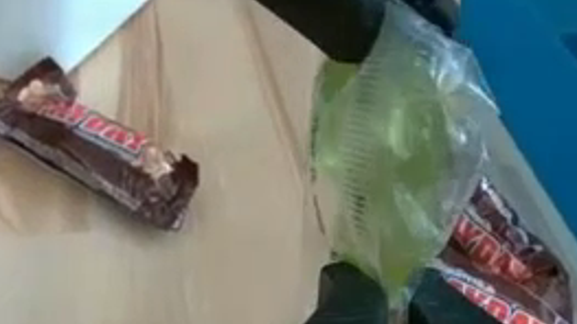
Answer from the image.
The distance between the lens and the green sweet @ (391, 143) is 9.7cm.
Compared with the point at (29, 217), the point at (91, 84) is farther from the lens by 6.4cm.
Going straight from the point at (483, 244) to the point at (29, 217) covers 18.9cm.
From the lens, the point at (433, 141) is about 9.4cm away.
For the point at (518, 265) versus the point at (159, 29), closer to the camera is the point at (518, 265).
